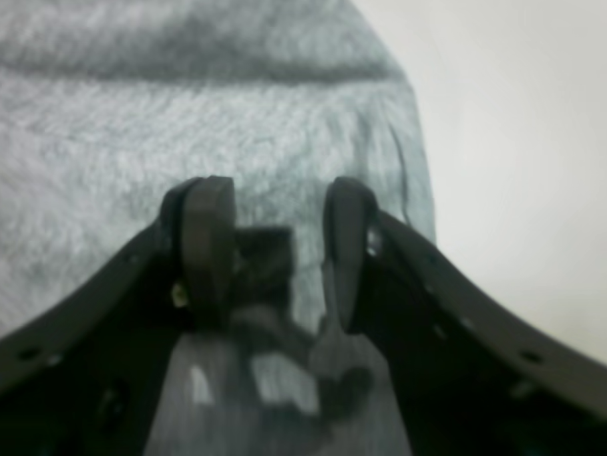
What's the camera depth reading for the point at column 47, row 172? Measure in m. Round it.
Answer:
Roughly 0.11 meters.
Work out how far the point at column 185, row 107 is from the camera's viewpoint. Measure in m. Round it.
Answer:
0.11 meters.
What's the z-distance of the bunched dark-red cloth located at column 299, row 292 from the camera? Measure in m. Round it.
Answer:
No bunched dark-red cloth in view, so I can't say.
